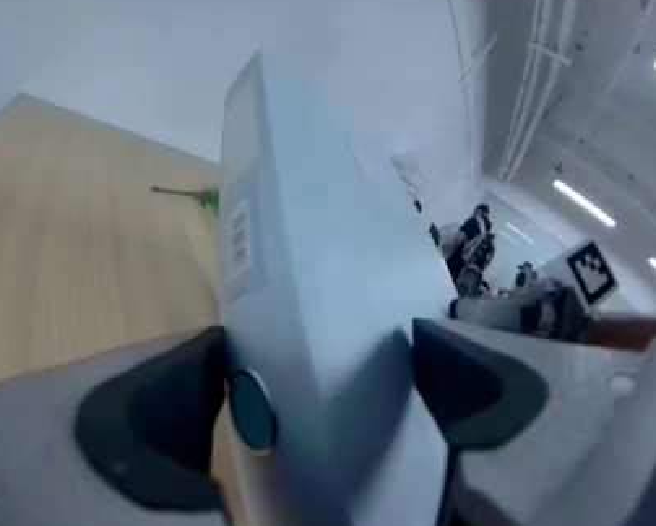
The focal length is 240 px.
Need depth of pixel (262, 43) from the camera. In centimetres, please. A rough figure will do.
~52 cm
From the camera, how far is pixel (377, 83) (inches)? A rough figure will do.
~37 in
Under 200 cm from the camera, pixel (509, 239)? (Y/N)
N
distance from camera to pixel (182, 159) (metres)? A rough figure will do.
~0.57 m
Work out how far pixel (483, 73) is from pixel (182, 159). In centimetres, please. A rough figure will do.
~259 cm
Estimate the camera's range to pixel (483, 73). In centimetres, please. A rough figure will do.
~165 cm
